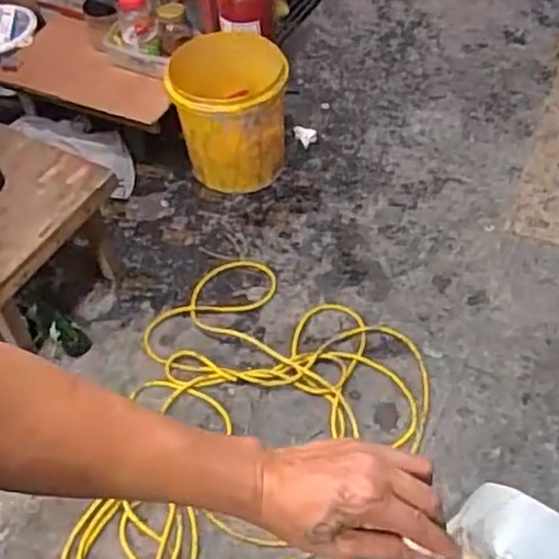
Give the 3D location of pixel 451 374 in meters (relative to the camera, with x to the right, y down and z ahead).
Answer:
(0.365, 0.198, 1.490)

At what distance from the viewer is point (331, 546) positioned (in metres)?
0.48

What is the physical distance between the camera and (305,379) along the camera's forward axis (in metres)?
1.49

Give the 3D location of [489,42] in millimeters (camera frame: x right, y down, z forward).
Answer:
(665, -750, 2204)

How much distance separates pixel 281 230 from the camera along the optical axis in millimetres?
1779

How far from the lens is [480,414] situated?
1.43 metres

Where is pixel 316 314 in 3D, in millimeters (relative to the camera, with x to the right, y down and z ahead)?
(86, 76, 1595)

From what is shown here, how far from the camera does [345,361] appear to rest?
1511 millimetres

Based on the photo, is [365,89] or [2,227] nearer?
[2,227]

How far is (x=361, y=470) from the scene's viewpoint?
1.574 ft

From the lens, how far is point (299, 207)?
1.82 metres

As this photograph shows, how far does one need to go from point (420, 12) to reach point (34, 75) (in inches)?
49.09

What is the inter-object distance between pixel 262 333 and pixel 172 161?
595 millimetres

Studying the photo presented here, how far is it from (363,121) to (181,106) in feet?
1.90

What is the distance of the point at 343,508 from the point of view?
46.8 centimetres

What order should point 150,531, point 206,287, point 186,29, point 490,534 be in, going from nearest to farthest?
point 490,534, point 150,531, point 206,287, point 186,29

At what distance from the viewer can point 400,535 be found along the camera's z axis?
0.49 m

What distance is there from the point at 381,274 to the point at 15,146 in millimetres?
856

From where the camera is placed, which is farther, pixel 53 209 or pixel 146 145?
pixel 146 145

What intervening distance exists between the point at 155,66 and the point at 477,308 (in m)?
1.03

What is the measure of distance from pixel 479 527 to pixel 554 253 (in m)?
1.20

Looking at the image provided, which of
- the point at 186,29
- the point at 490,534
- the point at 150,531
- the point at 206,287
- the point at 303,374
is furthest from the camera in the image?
the point at 186,29
